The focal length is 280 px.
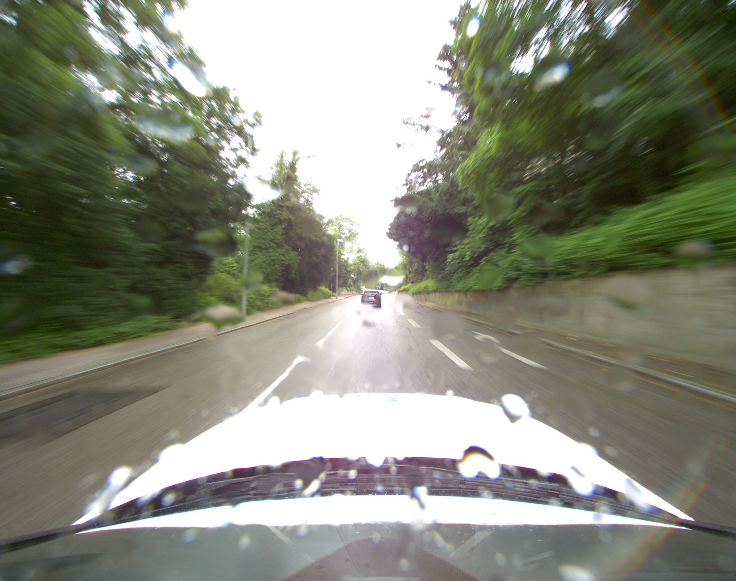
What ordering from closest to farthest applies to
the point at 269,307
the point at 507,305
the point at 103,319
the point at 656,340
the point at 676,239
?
the point at 676,239 < the point at 656,340 < the point at 103,319 < the point at 507,305 < the point at 269,307

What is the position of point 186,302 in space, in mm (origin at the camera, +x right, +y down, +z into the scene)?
(-8084, 596, 11895)

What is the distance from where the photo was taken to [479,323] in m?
12.3

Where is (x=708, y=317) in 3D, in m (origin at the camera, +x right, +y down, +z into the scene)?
(6.17, 0.52, 5.08)

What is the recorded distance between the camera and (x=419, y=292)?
39282 mm

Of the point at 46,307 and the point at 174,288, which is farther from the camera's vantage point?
the point at 174,288

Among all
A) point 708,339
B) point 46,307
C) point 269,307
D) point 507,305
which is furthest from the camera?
point 269,307

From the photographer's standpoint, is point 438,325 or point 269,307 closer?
point 438,325

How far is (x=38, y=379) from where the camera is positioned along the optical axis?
5.20 meters

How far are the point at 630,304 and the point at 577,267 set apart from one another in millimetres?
2279

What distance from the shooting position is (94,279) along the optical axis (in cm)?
791

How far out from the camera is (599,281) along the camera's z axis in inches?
299

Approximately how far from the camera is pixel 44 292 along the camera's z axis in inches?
265

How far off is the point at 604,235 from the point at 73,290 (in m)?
14.0

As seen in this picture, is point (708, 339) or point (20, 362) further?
point (20, 362)

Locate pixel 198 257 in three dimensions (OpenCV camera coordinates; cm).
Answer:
(-823, -145, 1298)

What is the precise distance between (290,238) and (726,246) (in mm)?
25907

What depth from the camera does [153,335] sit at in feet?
32.6

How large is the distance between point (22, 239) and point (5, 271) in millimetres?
811

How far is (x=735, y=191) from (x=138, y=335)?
50.9 feet

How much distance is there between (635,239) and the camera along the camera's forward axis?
20.9ft

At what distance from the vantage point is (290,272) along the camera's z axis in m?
27.2

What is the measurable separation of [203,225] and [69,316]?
17.1 feet
